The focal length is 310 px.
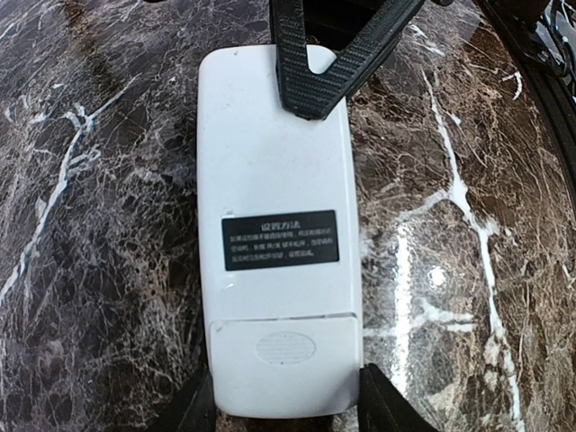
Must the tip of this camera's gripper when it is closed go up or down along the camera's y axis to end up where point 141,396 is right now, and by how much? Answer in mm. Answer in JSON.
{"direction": "down", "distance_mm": 19}

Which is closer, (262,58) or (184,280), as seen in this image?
(262,58)

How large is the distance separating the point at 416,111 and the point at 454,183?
0.052m

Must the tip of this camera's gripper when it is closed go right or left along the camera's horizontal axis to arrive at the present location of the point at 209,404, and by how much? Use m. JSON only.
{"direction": "left", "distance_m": 0.025}

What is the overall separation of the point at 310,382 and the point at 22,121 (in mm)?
236

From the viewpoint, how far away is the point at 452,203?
145mm

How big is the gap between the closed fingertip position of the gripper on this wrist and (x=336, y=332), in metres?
0.023

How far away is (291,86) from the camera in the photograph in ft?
0.315

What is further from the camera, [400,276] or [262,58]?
[400,276]

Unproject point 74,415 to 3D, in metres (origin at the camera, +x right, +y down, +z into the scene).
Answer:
(-0.091, 0.087, 0.095)

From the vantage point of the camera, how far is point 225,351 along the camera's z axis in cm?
9.2

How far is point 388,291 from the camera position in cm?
12.6

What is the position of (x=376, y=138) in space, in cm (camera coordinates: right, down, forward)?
(5.2, -4.3, 15.9)

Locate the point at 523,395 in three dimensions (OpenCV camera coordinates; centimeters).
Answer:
(12.4, 9.1, 10.5)

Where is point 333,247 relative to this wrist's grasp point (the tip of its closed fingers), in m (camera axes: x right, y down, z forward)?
(0.014, -0.045, 0.004)

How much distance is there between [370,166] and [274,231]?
7.8cm

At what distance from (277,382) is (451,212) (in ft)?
0.386

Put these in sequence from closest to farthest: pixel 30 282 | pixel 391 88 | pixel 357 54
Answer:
pixel 357 54
pixel 30 282
pixel 391 88

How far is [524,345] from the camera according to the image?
0.379 feet

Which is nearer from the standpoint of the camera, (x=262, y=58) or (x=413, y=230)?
(x=262, y=58)

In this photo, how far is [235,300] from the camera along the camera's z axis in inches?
3.73

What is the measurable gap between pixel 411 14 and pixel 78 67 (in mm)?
222

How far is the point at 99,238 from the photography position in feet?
0.424

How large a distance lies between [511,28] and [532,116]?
14.3 centimetres

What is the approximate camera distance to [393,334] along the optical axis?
11.9 cm

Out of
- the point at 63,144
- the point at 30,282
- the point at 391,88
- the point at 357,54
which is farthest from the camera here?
the point at 391,88

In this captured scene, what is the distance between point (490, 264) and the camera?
0.133 m
